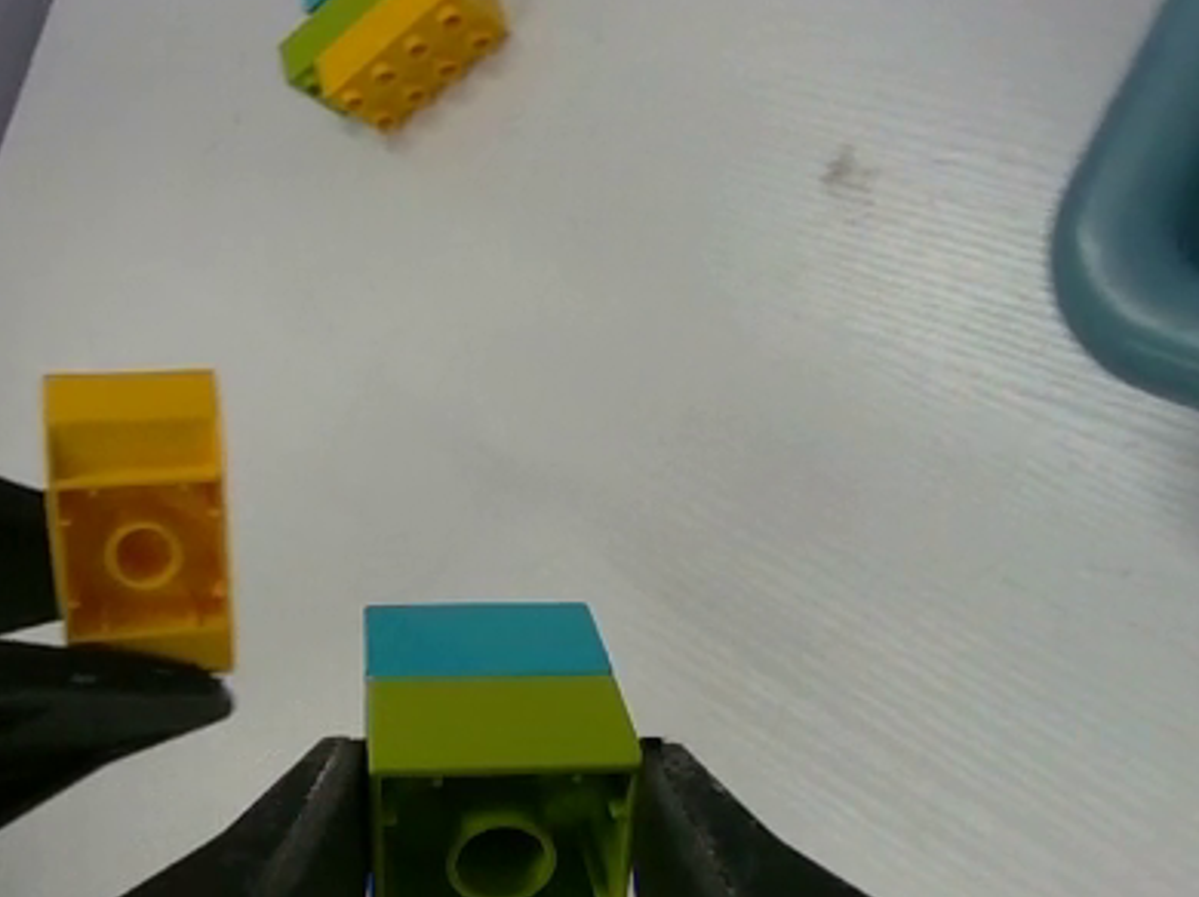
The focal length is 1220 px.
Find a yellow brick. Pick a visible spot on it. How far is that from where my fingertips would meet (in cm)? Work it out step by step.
Where the fingertips would meet: at (500, 767), depth ≈ 14.9 cm
Yellow brick: at (419, 41), depth ≈ 41.7 cm
Ahead = object depth − fingertip depth = 41.7 − 14.9 = 26.8 cm
Right of the fingertips ≈ -2.8 cm
Down from the fingertips ≈ -21.3 cm
Straight-line distance = √(ahead² + right² + down²) = √(26.8² + (-2.8)² + (-21.3)²) = 34.3 cm
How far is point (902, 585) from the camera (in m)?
0.318
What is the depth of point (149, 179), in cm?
55.4
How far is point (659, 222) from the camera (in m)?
0.379
